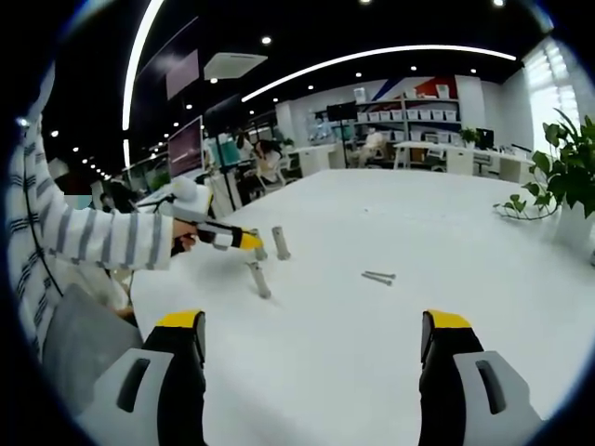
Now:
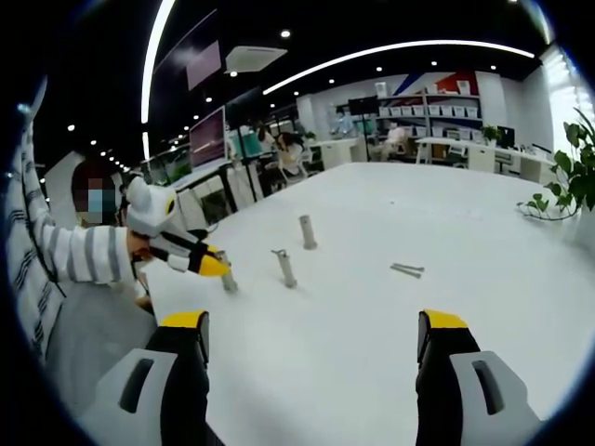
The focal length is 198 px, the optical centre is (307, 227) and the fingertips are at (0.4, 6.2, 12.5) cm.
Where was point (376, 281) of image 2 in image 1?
[347, 290]
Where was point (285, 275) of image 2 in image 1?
[259, 286]
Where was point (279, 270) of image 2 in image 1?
[252, 282]
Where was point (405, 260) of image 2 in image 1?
[377, 268]
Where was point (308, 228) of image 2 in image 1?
[280, 239]
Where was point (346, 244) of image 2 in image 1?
[318, 254]
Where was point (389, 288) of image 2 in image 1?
[362, 296]
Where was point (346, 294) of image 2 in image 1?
[318, 303]
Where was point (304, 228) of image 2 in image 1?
[277, 239]
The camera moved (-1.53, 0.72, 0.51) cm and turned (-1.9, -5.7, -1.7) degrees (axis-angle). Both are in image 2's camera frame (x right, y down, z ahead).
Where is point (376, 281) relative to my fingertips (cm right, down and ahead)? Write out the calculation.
Match in image 1: (347, 290)
Lens distortion: too large to triangulate
Estimated depth ≈ 27.0 cm
Right of the camera ≈ 10.1 cm
Down from the camera ≈ 7.9 cm
Offset = (right, down, depth) - fingertips = (10.1, 7.9, 27.0) - (0.4, 6.2, 12.5) = (9.7, 1.7, 14.5) cm
Between the fingers? no
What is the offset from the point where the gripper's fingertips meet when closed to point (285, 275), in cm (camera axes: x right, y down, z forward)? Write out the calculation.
Match in image 1: (259, 286)
Lens distortion: small
With the camera's turn undone = (259, 286) rotated by (1.9, 5.7, 1.7) degrees = (278, 277)
Shift in x = 278 - 285 = -7 px, too small to triangulate
Estimated depth ≈ 28.6 cm
Right of the camera ≈ -3.2 cm
Down from the camera ≈ 7.1 cm
Offset = (right, down, depth) - fingertips = (-3.2, 7.1, 28.6) - (0.4, 6.2, 12.5) = (-3.6, 0.9, 16.1) cm
Between the fingers? no
